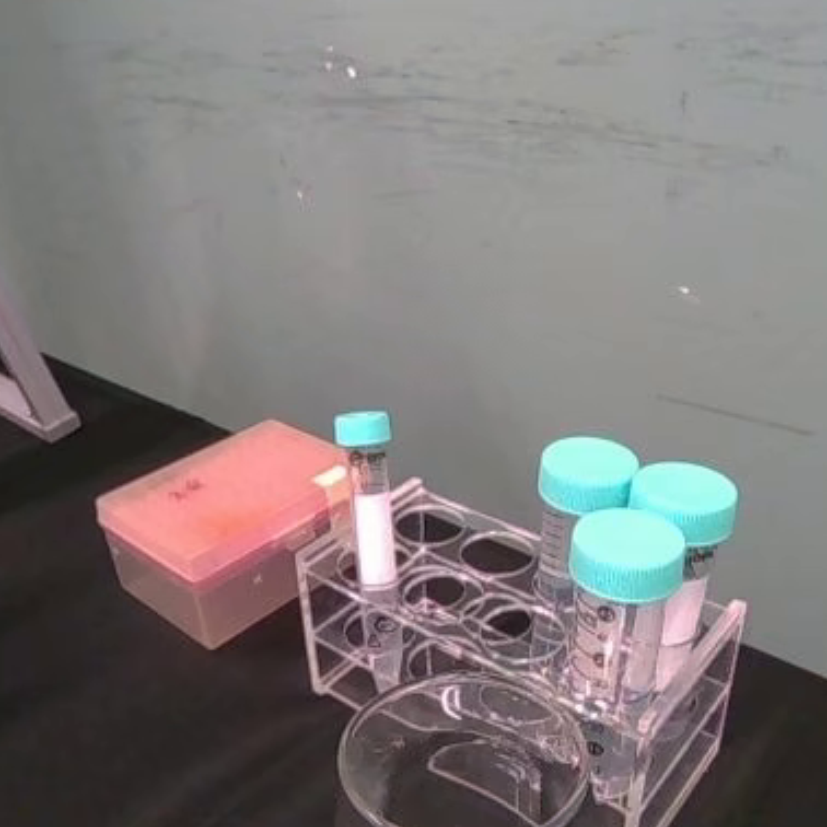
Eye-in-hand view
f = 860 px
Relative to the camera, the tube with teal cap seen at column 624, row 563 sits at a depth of 25.0 centimeters.
